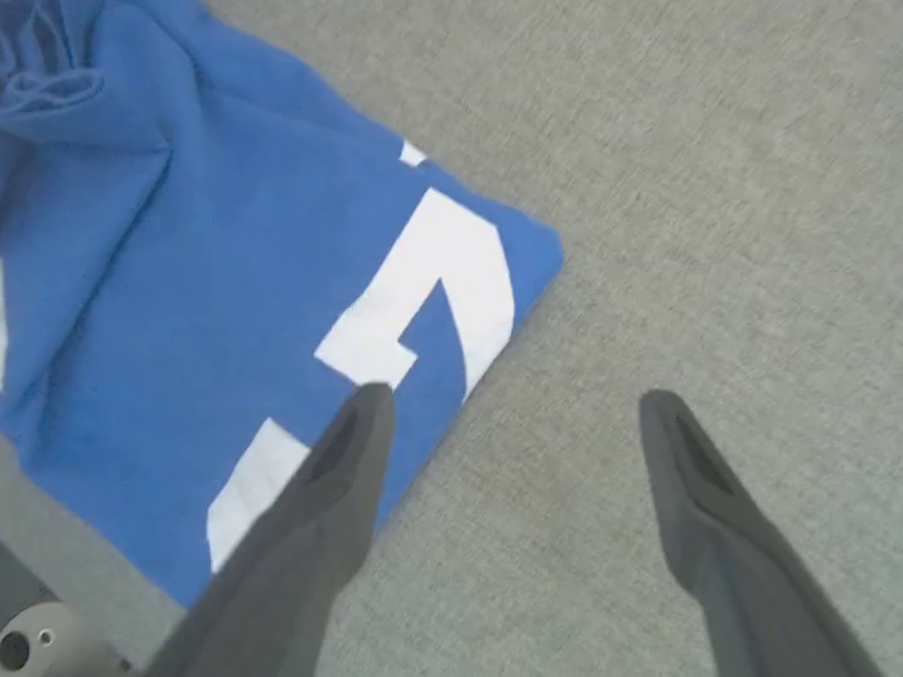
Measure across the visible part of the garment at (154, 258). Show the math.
Real size ≈ 14.4 cm
Edge pixels: (12, 444), (303, 65)
Size in the image = √((303 - 12)² + (444 - 65)²) = 478 px
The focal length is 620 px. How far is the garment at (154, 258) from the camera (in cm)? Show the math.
Distance = focal length × real size / size in the image = 620 × 14.4 / 478 = 18.7 cm
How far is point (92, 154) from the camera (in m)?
0.171
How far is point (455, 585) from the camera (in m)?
0.188
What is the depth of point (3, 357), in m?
0.185
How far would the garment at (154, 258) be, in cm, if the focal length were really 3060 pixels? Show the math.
Distance = focal length × real size / size in the image = 3060 × 14.4 / 478 = 92.2 cm
